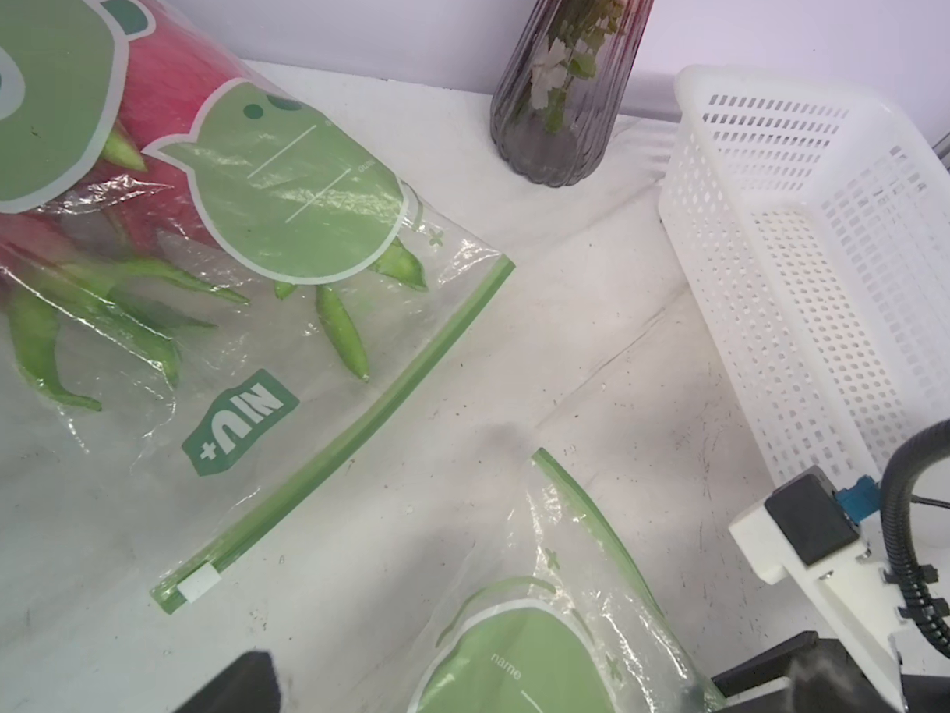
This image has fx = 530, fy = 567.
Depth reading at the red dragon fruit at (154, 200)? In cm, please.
25.0cm
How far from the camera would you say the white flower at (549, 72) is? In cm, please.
37.7cm
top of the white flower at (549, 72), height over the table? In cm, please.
9.6cm
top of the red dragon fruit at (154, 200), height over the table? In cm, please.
8.5cm
